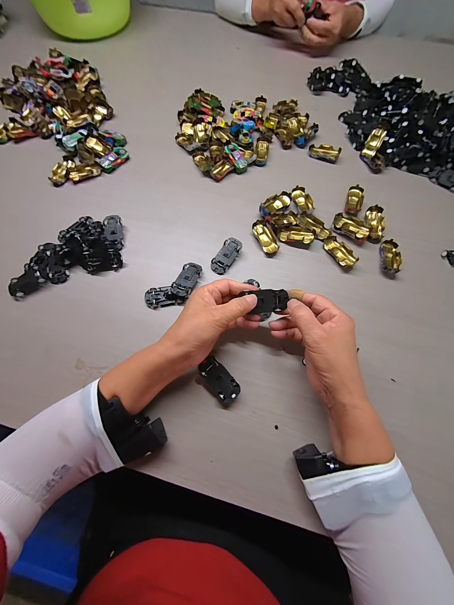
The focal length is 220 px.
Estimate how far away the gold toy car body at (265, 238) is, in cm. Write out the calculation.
Edges: (256, 220), (275, 254)
Physical span ≈ 6.8 cm
Apparent span = √((275 − 256)² + (254 − 220)²) = 39 px
Depth = focal length × physical span ÷ apparent span = 220 × 6.8 ÷ 39 = 38.4 cm
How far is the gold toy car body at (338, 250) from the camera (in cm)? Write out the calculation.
Edges: (326, 238), (353, 266)
Physical span ≈ 6.7 cm
Apparent span = √((353 − 326)² + (266 − 238)²) = 39 px
Depth = focal length × physical span ÷ apparent span = 220 × 6.7 ÷ 39 = 37.8 cm
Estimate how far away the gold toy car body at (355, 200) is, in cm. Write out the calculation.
Edges: (357, 184), (352, 216)
Physical span ≈ 6.1 cm
Apparent span = √((357 − 352)² + (216 − 184)²) = 32 px
Depth = focal length × physical span ÷ apparent span = 220 × 6.1 ÷ 32 = 41.9 cm
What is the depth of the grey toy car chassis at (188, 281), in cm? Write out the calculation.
Edges: (196, 264), (177, 296)
Physical span ≈ 6.1 cm
Apparent span = √((196 − 177)² + (296 − 264)²) = 37 px
Depth = focal length × physical span ÷ apparent span = 220 × 6.1 ÷ 37 = 36.3 cm
